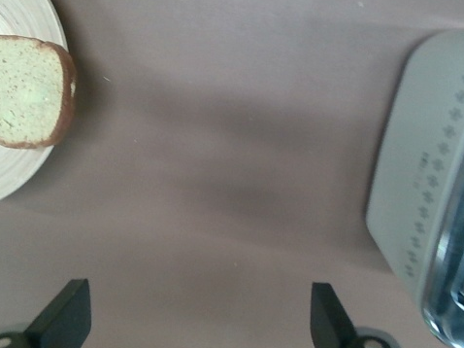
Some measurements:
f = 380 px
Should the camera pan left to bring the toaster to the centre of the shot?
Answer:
no
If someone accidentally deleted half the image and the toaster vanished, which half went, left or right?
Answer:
right
